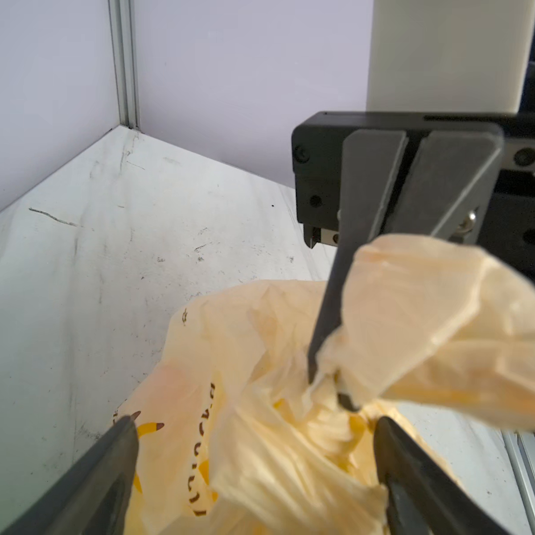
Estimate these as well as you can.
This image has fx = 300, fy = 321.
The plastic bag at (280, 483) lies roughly 15 millimetres from the fingertips.
